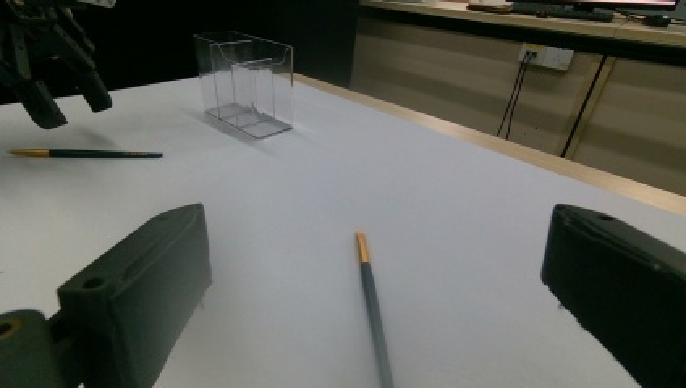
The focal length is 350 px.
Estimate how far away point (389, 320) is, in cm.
21.2
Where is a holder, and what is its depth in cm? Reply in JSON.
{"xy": [246, 80], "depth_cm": 39.1}
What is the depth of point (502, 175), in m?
0.379
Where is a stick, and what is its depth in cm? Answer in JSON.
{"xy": [372, 307], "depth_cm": 21.4}
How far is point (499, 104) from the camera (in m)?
1.431
